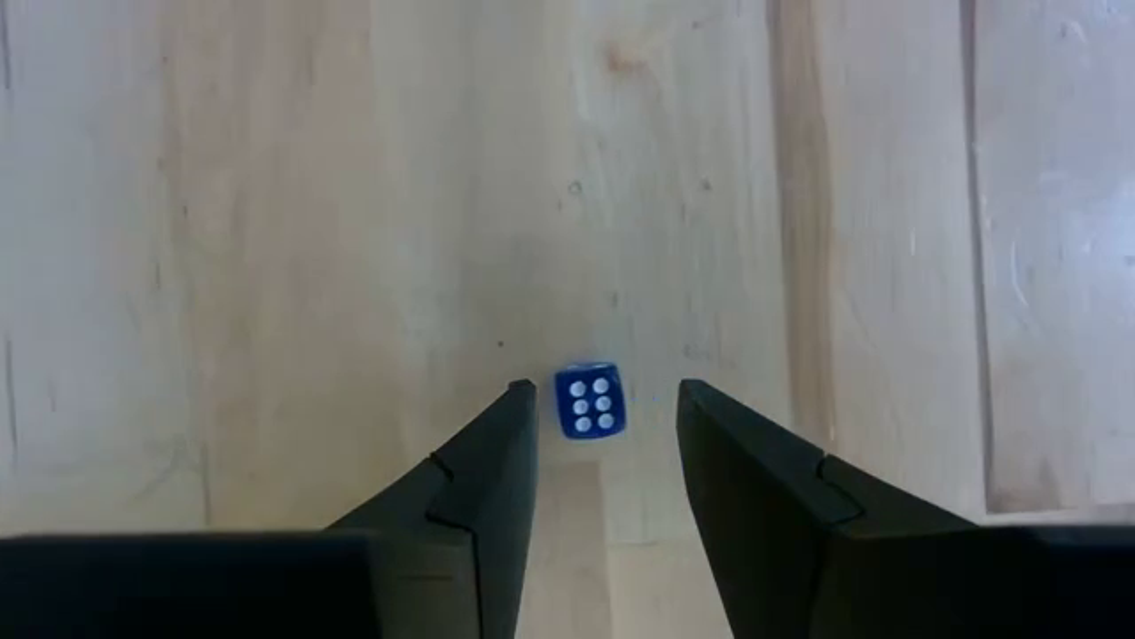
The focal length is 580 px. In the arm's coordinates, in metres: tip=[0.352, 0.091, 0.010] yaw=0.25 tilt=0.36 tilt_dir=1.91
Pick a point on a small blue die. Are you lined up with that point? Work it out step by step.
Small blue die: at (589, 387)
Where the gripper would land: (618, 407)
Offset right in the picture ~ -0.005 m
Offset up in the picture ~ 0.003 m
Picture right, in the arm's axes = (cos(yaw), sin(yaw)) = (cos(0.25), sin(0.25)) = (0.969, 0.247)
Picture up, in the arm's axes = (-sin(yaw), cos(yaw)) = (-0.247, 0.969)
Move = offset right * picture right + offset up * picture up = -0.005 * (0.969, 0.247) + 0.003 * (-0.247, 0.969) = (-0.006, 0.002) m
Target = tip + move = (0.352, 0.091) + (-0.006, 0.002) = (0.346, 0.093) m
Length of the move = sqrt((-0.006)**2 + 0.002**2) = 0.006 m
Lined up (within 0.02 m)? 0.006 < 0.02, so yes
